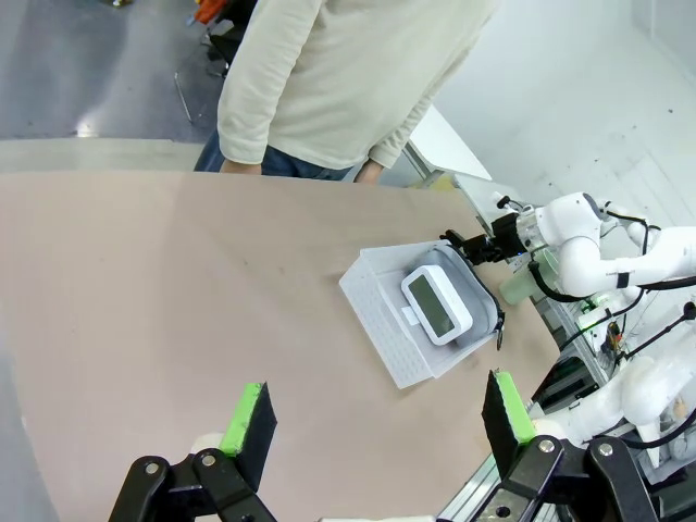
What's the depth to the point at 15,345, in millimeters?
276

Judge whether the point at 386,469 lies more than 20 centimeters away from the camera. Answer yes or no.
yes

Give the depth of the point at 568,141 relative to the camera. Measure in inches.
107.0

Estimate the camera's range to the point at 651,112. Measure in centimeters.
217.5

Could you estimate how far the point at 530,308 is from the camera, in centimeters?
106.6

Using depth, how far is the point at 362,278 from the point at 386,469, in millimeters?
272

